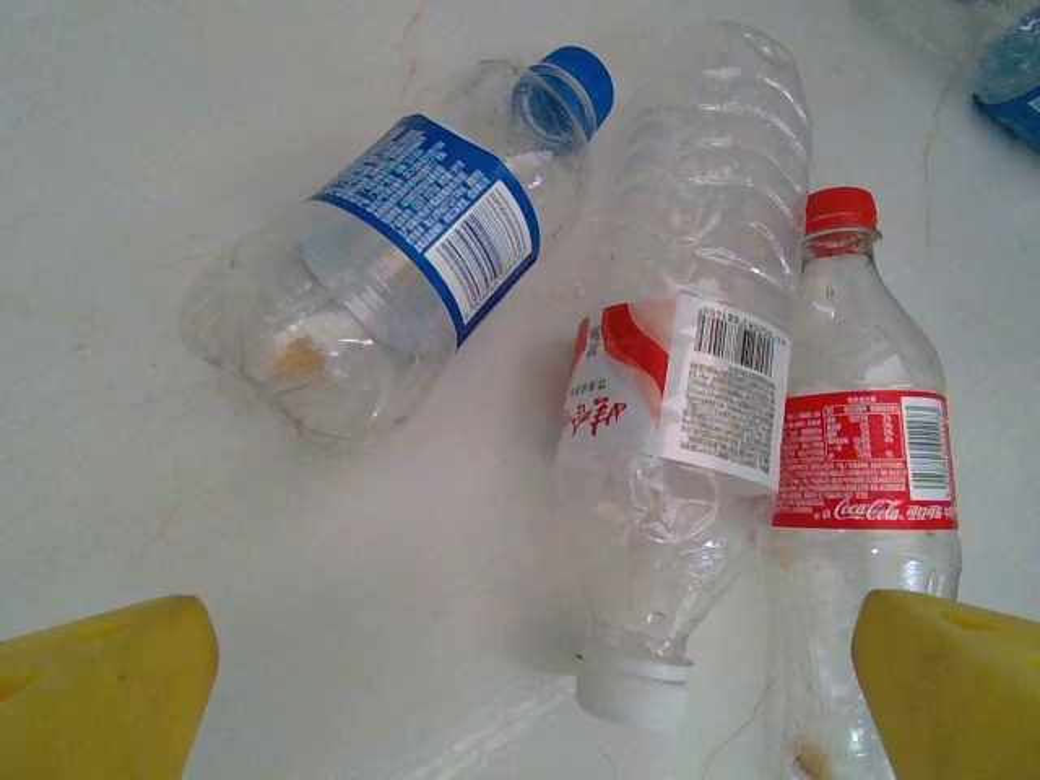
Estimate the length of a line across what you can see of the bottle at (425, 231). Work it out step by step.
Actual size ≈ 5.3 cm
Edge pixels: (349, 165), (501, 296)
Apparent size = √((501 − 349)² + (296 − 165)²) = 201 px
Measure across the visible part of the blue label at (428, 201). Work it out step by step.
Actual size ≈ 5.2 cm
Edge pixels: (373, 146), (512, 283)
Apparent size = √((512 − 373)² + (283 − 146)²) = 195 px
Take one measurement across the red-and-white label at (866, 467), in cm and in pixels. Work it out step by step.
Actual size ≈ 4.4 cm
Edge pixels: (866, 392), (866, 528)
Apparent size = 528 − 392 = 136 px
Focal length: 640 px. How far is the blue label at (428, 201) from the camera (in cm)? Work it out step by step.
Depth = focal length × actual size ÷ apparent size = 640 × 5.2 ÷ 195 = 17.1 cm
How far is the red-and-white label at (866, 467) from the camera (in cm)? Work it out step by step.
Depth = focal length × actual size ÷ apparent size = 640 × 4.4 ÷ 136 = 20.7 cm
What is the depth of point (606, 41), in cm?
26.4
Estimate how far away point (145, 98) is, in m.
0.194
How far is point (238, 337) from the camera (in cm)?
14.8
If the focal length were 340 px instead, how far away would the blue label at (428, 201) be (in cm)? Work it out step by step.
Depth = focal length × actual size ÷ apparent size = 340 × 5.2 ÷ 195 = 9.1 cm
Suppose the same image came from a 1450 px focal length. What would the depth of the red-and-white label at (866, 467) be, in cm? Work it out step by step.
Depth = focal length × actual size ÷ apparent size = 1450 × 4.4 ÷ 136 = 46.9 cm
